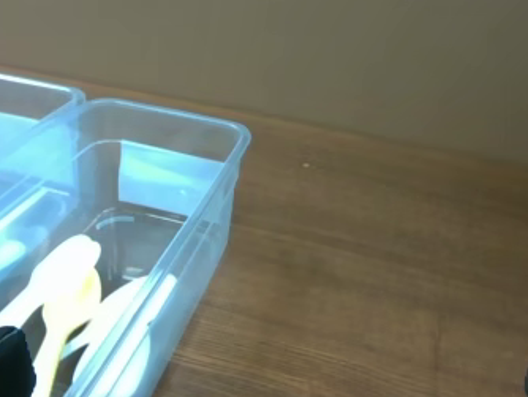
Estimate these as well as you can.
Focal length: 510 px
**how much left or right till im lined up with the yellow spoon**
133 millimetres to the left

**Still short of the yellow spoon after the jaws advance 270 millimetres straight ahead?**
no

